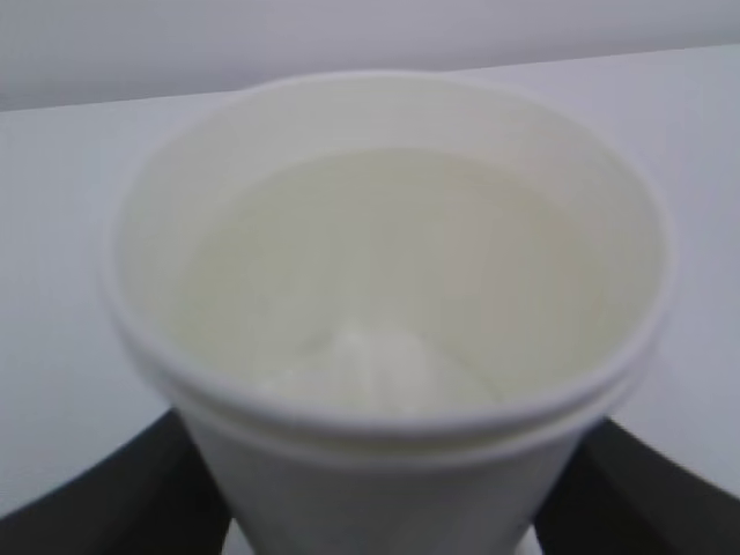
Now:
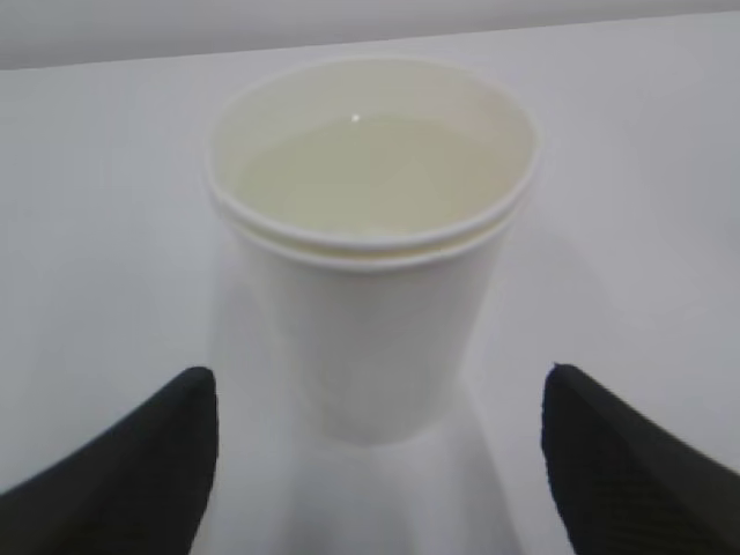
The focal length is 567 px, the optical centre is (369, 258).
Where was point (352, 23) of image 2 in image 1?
[349, 63]
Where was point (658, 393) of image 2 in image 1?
out of view
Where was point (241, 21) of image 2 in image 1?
[225, 62]
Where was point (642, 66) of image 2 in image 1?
[684, 109]
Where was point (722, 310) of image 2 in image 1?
out of view
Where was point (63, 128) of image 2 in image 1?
[2, 191]
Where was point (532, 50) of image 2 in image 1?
[555, 91]
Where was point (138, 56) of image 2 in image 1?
[108, 101]
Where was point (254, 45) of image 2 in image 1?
[241, 88]
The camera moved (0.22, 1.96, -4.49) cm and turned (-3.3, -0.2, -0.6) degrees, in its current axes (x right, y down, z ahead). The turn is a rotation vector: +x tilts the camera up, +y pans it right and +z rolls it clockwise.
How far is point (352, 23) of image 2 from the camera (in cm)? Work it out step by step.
Same point in image 1: (349, 63)
Lens distortion: small
Without the rotation = (349, 63) rotated by (3.3, 0.2, 0.6) degrees = (353, 26)
Shift in y = 26 − 23 = 3 px, too small to triangulate
Estimated depth ≈ 36.0 cm
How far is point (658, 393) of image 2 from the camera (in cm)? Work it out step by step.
Same point in image 1: out of view, so can't triangulate
Estimated depth ≈ 15.4 cm
